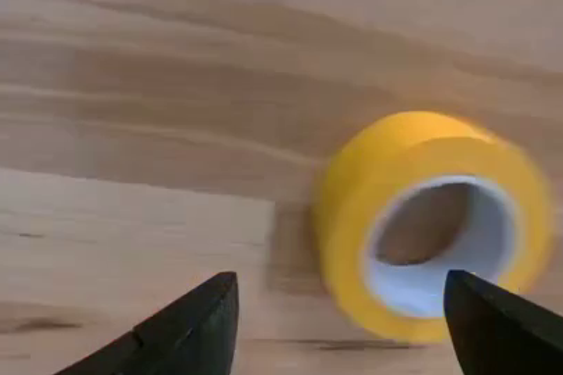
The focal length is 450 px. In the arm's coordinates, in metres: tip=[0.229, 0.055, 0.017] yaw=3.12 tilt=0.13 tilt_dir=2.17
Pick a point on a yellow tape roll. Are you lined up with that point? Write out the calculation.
Yellow tape roll: pixel (434, 225)
Where the gripper would land: (342, 260)
Error right in the image ≈ 0.033 m
Error up in the image ≈ -0.002 m
Image right, in the arm's axes = (cos(yaw), sin(yaw)) = (cos(3.12), sin(3.12)) = (-1.000, 0.022)
Image up, in the arm's axes = (-sin(yaw), cos(yaw)) = (-0.022, -1.000)
Move = error right × image right + error up × image up = 0.033 × (-1.000, 0.022) + (-0.002) × (-0.022, -1.000) = (-0.033, 0.003) m
Goal = tip + move = (0.229, 0.055) + (-0.033, 0.003) = (0.196, 0.058) m
Length of the move = √((-0.033)² + 0.003²) = 0.033 m
Lined up (within 0.02 m)? 0.033 ≥ 0.02, so no
